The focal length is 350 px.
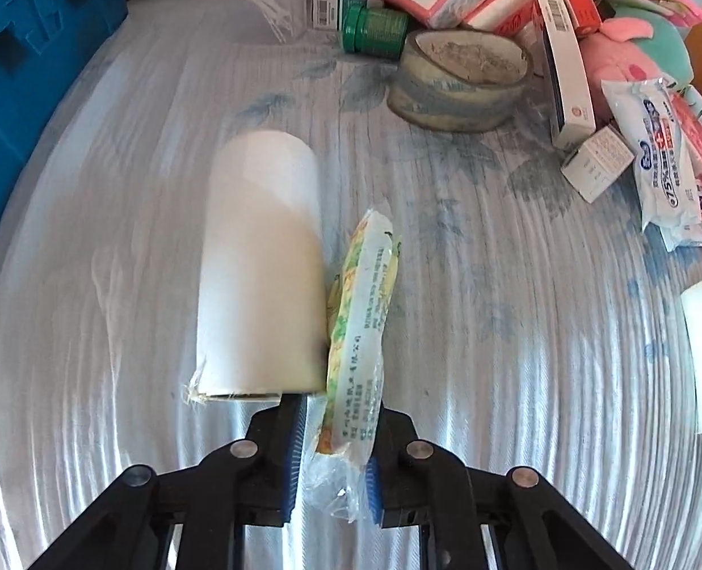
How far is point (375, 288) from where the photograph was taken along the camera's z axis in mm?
97

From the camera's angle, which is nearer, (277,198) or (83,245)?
(277,198)

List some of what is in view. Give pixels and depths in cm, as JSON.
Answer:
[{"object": "striped tablecloth", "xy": [500, 308], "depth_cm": 15.4}, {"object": "white roll", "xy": [261, 262], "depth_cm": 10.3}, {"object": "yellow-green tissue packet", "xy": [358, 330], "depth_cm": 9.1}]

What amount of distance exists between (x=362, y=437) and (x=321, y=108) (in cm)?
18.5

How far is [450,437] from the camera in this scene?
131mm

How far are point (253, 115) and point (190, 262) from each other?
10.2 cm

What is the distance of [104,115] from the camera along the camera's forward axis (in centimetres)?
18.7

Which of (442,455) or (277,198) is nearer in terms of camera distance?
(442,455)

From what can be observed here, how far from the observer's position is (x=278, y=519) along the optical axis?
61 millimetres

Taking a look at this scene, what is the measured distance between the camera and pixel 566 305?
0.517 ft

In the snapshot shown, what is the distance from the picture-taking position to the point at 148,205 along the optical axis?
0.16 m

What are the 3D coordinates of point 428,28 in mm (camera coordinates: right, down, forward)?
(56, -175, 187)

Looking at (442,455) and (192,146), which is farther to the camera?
(192,146)

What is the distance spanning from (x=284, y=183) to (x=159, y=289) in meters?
0.08

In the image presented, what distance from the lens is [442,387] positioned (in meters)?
0.14

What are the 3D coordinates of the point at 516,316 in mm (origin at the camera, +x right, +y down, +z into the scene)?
(79, 14, 153)

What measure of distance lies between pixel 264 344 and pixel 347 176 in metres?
0.11

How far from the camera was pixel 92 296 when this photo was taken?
0.14 meters
